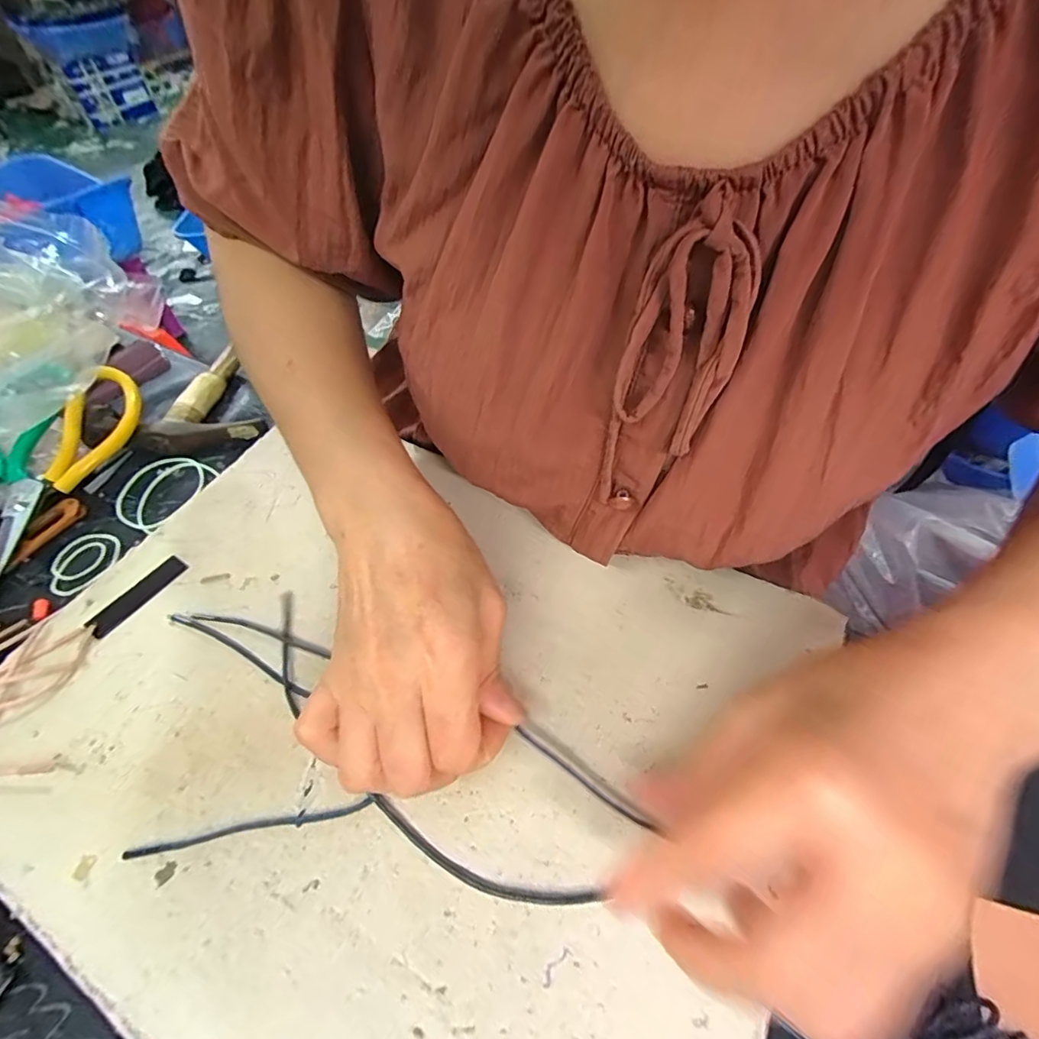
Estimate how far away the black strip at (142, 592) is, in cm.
30.0
